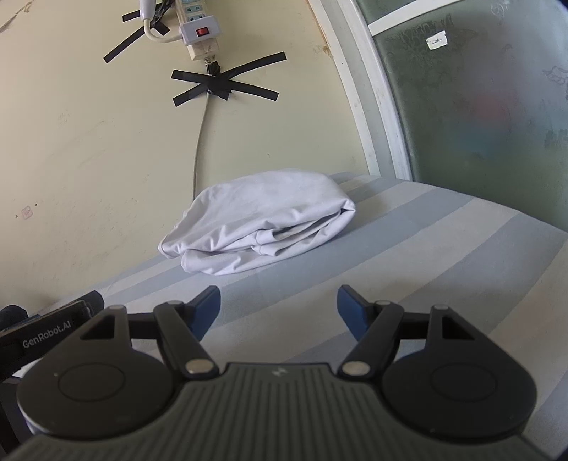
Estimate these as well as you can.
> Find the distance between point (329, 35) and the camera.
Point (329, 35) appears at a camera distance of 372 millimeters.
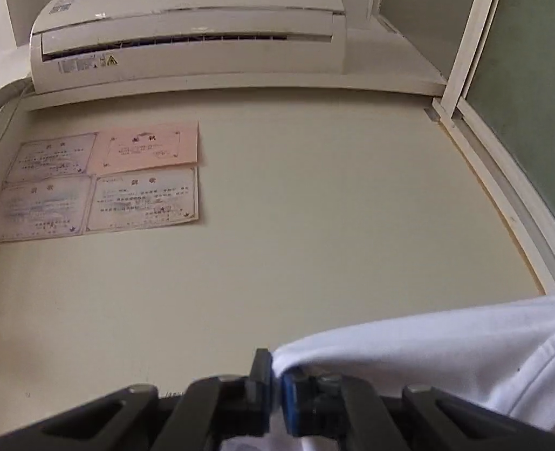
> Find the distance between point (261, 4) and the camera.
Point (261, 4) appears at a camera distance of 878 millimeters.
